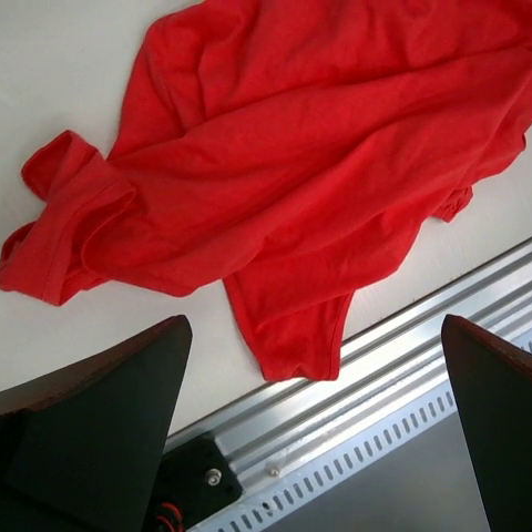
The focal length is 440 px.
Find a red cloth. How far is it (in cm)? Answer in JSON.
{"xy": [296, 133], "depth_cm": 33.4}
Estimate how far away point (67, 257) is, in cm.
29.2
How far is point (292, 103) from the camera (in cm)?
32.7
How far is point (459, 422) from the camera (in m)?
0.459
